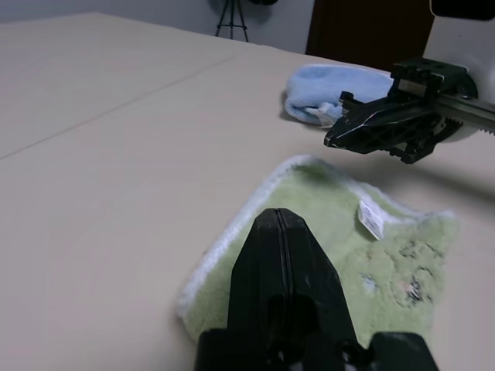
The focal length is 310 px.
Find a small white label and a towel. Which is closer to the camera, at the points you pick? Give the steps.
Small white label: pixel (370, 219), depth ≈ 22.8 cm
Towel: pixel (390, 274), depth ≈ 19.3 cm
Compare the depths: 19.3 < 22.8
Closer: towel
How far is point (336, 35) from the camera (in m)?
1.970
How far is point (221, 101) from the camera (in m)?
0.447
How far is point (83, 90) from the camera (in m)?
0.447
